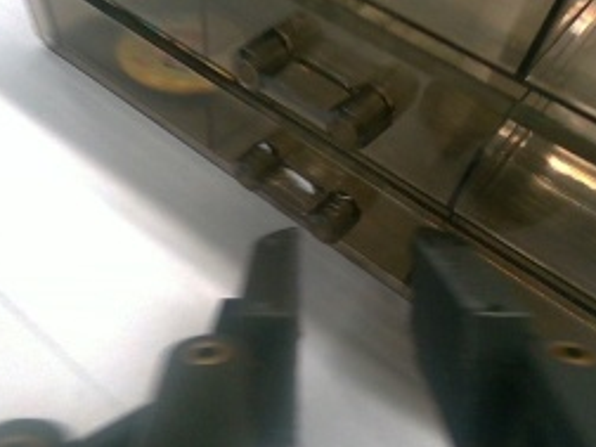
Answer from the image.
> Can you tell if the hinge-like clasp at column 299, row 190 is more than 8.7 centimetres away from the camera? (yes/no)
yes
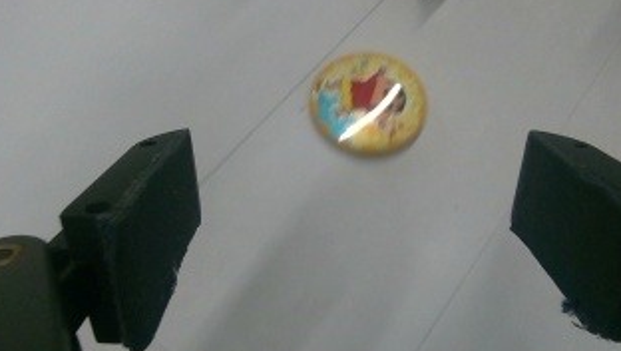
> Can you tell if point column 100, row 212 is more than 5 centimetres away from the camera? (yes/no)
yes
